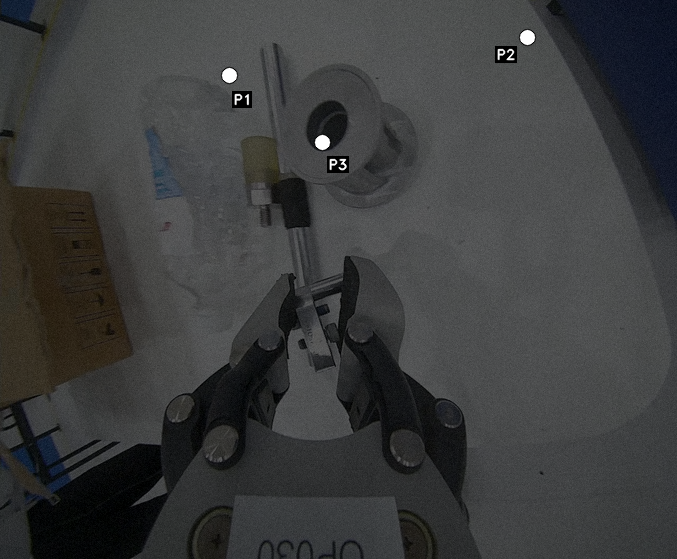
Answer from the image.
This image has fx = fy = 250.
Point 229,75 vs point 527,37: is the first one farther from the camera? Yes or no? Yes.
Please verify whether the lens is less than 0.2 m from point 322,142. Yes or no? Yes.
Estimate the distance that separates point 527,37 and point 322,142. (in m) ~0.119 m.
